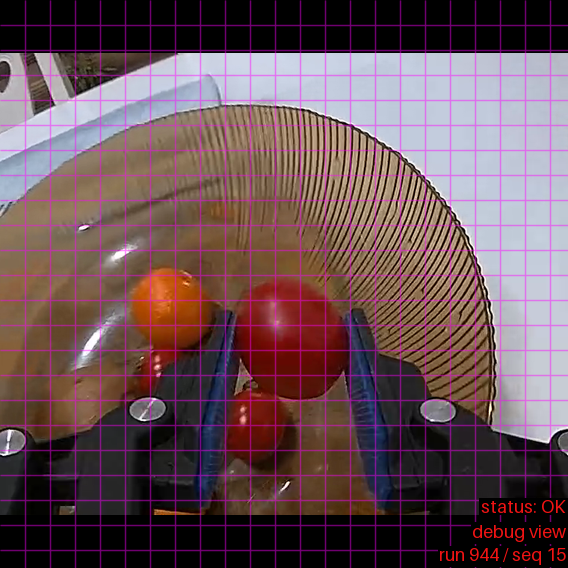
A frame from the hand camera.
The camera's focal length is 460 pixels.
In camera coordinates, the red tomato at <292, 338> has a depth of 4.3 in.
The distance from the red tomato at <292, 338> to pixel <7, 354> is 8.2 in.
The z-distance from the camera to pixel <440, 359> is 5.8 in.
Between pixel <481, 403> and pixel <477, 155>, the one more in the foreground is pixel <481, 403>.
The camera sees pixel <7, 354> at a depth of 9.3 in.
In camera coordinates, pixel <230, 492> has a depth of 7.7 in.
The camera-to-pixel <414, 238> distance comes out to 6.9 in.
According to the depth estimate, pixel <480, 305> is 5.4 in from the camera.
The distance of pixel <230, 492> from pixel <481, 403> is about 4.9 in.
